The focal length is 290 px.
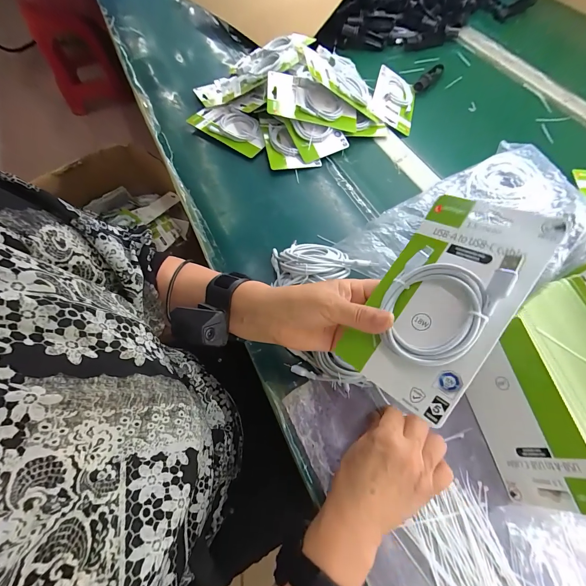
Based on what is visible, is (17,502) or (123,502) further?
(123,502)

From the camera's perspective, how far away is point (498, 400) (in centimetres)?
32.8

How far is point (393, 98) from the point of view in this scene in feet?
2.00

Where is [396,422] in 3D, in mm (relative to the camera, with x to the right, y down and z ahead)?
(106, 133, 295)

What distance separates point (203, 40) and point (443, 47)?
0.67 meters

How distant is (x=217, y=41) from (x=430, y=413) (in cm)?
102.4

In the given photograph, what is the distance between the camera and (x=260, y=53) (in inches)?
25.84

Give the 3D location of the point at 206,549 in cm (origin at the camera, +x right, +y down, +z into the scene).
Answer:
(-11.2, 33.1, 37.7)

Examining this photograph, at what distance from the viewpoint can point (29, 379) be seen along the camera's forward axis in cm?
17.2

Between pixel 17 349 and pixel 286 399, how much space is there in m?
0.27

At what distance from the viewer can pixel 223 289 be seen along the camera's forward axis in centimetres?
29.3

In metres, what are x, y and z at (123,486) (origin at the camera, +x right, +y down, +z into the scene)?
(-0.119, 0.135, 0.204)

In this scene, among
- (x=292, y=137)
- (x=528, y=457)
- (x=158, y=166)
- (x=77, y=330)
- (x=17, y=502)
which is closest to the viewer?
(x=17, y=502)

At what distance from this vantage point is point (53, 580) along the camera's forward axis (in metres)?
0.15

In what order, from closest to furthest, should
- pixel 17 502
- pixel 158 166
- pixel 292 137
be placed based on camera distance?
pixel 17 502
pixel 292 137
pixel 158 166

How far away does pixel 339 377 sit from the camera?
0.33 metres

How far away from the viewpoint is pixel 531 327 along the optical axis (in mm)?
304

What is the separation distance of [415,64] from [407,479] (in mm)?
896

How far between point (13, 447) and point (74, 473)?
40 millimetres

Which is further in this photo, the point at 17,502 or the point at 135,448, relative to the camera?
the point at 135,448

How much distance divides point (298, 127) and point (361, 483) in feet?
1.86

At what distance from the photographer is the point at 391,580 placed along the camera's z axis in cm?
29.0

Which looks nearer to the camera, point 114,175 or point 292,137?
point 292,137
